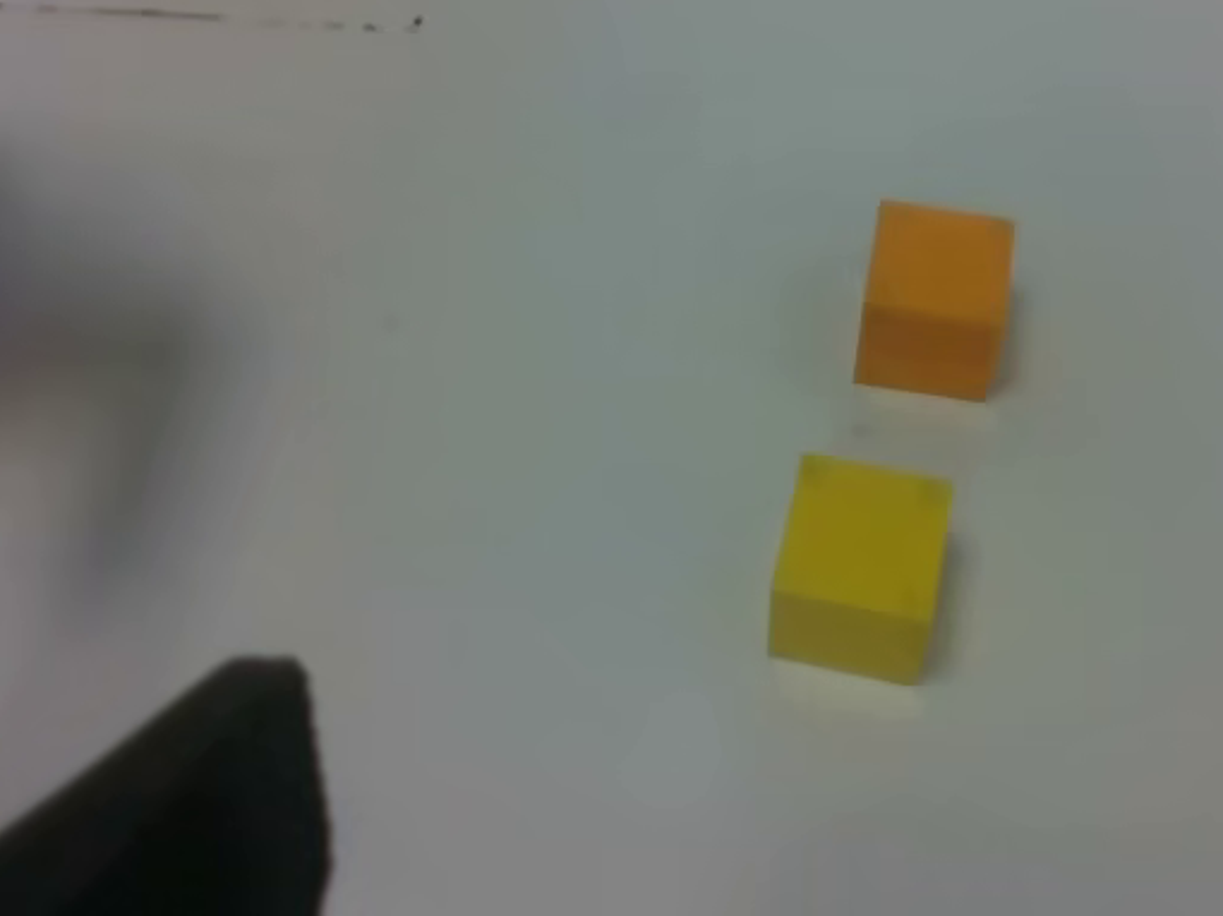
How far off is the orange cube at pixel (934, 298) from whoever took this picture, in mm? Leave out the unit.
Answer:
415
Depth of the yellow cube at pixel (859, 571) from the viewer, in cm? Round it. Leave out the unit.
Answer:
36
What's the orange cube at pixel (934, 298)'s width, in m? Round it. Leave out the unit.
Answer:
0.04
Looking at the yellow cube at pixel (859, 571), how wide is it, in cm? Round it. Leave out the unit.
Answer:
4
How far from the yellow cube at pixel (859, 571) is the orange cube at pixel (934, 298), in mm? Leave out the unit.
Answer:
91
